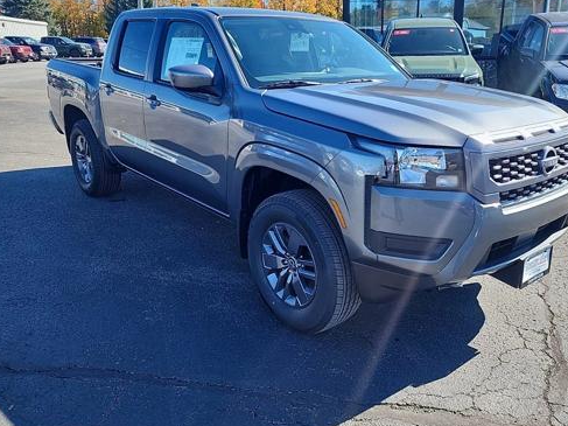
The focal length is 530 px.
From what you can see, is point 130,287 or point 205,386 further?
point 130,287

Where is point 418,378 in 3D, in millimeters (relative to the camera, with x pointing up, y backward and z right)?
(-914, -2883, 741)

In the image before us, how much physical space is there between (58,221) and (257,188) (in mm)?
2866

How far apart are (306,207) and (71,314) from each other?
1.82 meters

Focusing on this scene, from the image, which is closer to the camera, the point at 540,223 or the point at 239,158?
the point at 540,223

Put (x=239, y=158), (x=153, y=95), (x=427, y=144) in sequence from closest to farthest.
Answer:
1. (x=427, y=144)
2. (x=239, y=158)
3. (x=153, y=95)

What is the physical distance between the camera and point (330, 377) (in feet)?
9.53

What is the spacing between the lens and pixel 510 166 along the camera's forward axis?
2659 millimetres

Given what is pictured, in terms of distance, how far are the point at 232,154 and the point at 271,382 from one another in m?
1.49

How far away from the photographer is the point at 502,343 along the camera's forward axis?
10.4 feet

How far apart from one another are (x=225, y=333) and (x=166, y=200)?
305 centimetres

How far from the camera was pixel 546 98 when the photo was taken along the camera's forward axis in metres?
7.89

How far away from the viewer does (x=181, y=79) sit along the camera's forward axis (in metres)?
3.43

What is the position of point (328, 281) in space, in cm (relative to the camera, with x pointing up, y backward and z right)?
(-38, -292, 25)

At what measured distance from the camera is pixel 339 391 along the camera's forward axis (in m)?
2.79

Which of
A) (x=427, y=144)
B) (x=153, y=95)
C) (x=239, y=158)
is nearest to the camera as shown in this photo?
(x=427, y=144)

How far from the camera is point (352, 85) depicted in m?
3.62

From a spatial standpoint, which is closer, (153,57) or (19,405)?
(19,405)

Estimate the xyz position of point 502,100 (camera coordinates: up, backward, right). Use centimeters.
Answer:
(69, -320, 135)

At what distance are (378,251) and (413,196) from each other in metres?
0.34

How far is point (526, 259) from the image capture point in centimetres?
288

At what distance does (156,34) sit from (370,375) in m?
3.30

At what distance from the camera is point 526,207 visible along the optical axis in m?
2.73
